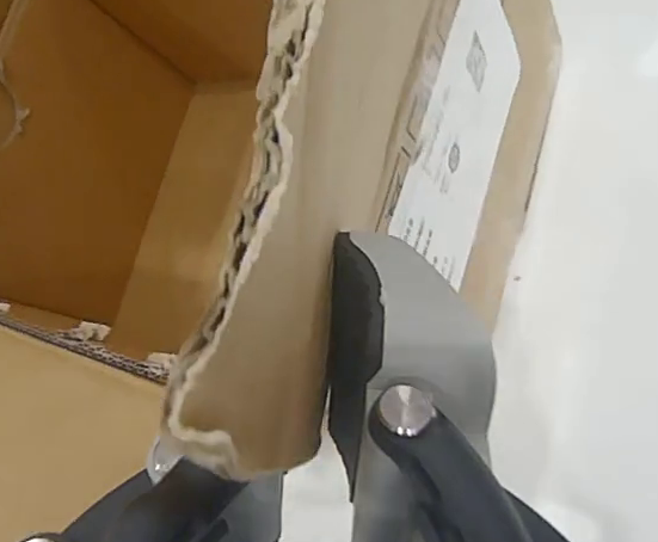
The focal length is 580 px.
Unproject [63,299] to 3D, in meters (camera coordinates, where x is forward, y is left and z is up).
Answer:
(0.408, 0.194, -0.020)

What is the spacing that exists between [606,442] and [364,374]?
0.724 feet

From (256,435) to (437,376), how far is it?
0.030m

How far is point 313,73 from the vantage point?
0.092m

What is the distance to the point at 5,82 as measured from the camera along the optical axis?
0.350 meters

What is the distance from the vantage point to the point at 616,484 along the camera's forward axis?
0.848 feet

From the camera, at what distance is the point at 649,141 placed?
29.5 cm

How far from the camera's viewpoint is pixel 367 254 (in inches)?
3.92

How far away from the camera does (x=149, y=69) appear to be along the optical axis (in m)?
0.438

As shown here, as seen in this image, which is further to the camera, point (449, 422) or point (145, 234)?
point (145, 234)

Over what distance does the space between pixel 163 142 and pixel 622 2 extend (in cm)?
33.6

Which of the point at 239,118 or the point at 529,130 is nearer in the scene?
the point at 529,130

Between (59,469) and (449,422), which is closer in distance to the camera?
(449,422)

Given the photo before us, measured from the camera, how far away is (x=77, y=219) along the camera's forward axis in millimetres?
406

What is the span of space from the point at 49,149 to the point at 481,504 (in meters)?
0.391

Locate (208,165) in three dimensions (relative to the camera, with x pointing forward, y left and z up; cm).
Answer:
(44.6, 9.8, 8.2)

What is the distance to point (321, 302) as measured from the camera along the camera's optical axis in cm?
10.2
